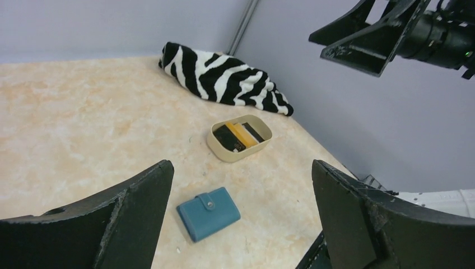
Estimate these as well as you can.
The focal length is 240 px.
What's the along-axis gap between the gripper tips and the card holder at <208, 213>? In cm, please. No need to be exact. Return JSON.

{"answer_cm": 10}

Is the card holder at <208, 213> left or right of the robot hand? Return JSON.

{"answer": "left"}

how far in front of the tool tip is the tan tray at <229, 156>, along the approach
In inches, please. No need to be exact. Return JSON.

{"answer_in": 10}

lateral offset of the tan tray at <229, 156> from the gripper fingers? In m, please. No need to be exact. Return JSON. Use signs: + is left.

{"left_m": 0.03}

